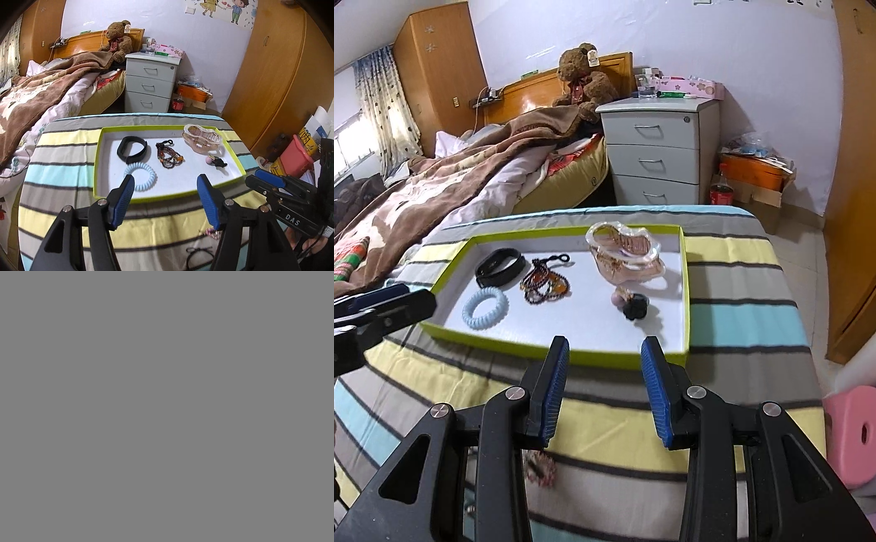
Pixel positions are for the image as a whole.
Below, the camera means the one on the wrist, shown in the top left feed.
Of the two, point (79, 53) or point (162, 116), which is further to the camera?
point (79, 53)

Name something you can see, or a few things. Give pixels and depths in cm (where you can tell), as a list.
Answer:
- wooden wardrobe (271,72)
- bed (42,93)
- pale blue coil hair tie (140,177)
- green-rimmed tray (98,162): 19.3 cm
- thin black hair tie (198,253)
- black wristband (133,151)

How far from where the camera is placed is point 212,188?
0.093 meters

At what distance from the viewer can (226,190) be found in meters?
0.224

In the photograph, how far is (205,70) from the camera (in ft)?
3.736

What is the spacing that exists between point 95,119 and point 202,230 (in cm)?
34.8

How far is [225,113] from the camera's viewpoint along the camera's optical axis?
4.295 ft

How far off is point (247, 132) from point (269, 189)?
81.8cm

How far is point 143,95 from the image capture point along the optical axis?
979 millimetres

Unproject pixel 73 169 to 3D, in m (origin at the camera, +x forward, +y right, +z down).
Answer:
(0.194, -0.174, 0.049)

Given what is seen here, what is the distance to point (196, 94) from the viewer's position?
112.7cm

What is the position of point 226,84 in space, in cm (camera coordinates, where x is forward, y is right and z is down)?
(119.0, 67.0, -65.4)

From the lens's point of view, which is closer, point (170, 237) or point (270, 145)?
point (170, 237)

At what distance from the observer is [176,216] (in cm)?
17.9

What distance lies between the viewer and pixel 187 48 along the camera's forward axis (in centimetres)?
102.0

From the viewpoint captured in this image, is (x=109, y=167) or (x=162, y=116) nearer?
(x=109, y=167)

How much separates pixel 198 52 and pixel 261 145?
1.046 meters

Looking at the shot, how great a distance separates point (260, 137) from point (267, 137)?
0.175 ft
